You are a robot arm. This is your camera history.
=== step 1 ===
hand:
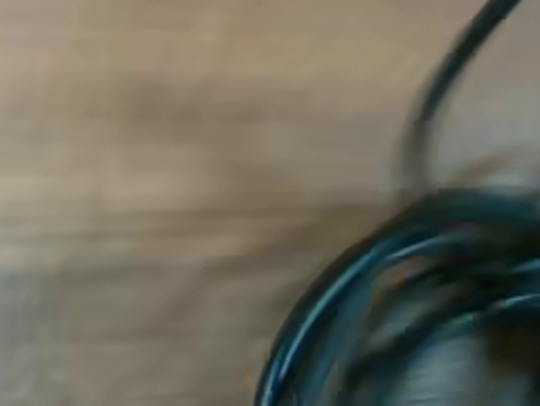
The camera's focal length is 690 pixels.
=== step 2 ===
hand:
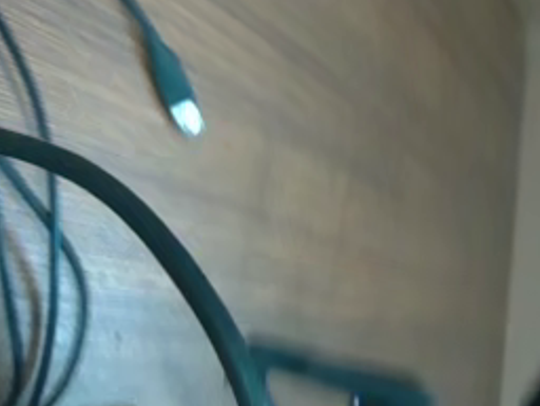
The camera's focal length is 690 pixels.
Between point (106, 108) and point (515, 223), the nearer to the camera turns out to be point (106, 108).
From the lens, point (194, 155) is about 13.5 in away.
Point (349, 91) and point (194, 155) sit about 6.7 in from each other.
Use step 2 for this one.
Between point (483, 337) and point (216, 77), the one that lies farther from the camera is point (483, 337).
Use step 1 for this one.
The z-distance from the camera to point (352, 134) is 5.5 in.
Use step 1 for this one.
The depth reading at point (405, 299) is 5.4 in.
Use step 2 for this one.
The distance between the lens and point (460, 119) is 26.5 in.
